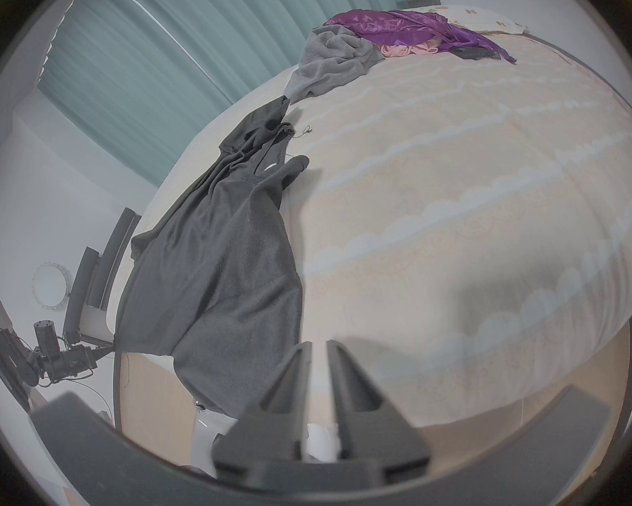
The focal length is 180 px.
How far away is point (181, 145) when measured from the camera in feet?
4.756

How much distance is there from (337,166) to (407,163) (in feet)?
0.219

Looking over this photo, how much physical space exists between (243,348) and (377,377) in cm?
9.2

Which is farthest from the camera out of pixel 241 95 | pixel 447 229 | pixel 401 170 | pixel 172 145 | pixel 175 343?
pixel 172 145

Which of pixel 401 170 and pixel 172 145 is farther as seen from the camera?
pixel 172 145

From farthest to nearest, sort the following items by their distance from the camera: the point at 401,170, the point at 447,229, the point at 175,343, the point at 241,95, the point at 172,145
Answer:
the point at 172,145 > the point at 241,95 > the point at 175,343 > the point at 401,170 > the point at 447,229

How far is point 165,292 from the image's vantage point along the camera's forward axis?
0.198m

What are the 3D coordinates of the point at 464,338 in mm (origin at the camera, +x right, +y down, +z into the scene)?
(77, 45, 72)

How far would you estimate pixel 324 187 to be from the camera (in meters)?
0.162

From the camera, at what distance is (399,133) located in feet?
0.486

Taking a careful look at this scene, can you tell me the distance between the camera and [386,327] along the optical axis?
94 millimetres

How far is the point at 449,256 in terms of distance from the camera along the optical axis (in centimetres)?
9.1

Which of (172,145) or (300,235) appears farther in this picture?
(172,145)

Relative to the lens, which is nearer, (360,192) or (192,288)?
(360,192)

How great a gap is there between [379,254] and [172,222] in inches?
15.39

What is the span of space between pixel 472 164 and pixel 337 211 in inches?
4.55

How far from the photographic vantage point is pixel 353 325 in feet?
0.339

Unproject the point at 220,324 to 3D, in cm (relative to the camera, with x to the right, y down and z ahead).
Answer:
(-7.9, 5.9, 13.4)

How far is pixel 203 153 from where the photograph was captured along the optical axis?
1.685 feet

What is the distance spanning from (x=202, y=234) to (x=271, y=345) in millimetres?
196

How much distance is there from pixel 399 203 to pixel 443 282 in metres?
0.062

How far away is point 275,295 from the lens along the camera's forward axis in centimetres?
12.8

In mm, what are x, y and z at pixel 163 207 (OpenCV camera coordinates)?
(-508, -151, 481)
